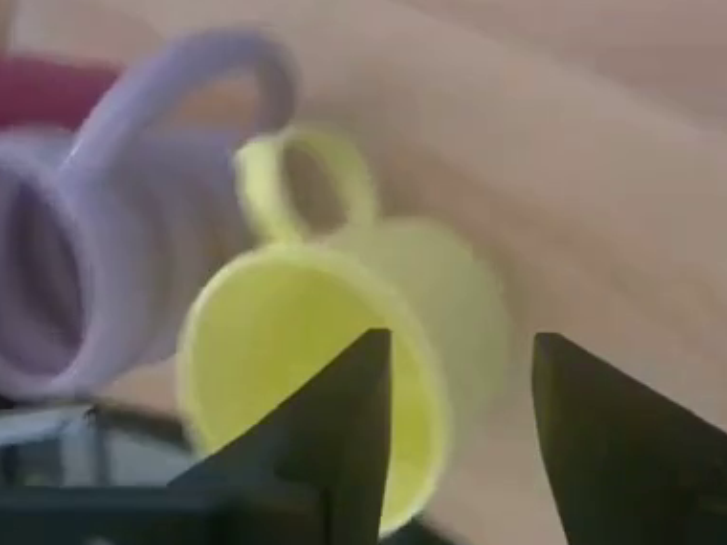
Q: I want to know how far point (x=161, y=65) is from the camera. Answer in millimeters. Leave out the unit.
A: 180
Q: Camera-to-point (x=16, y=155) range in millimeters? Leave out the unit.
A: 188
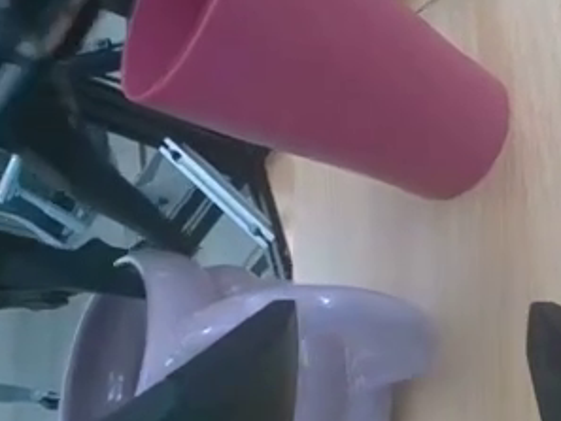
Q: I want to know how far point (x=459, y=206) is from the camera. Answer in millimeters. Leave out the unit.
A: 245
Q: Camera-to-point (x=444, y=389) range in millimeters? Leave out the unit.
A: 225
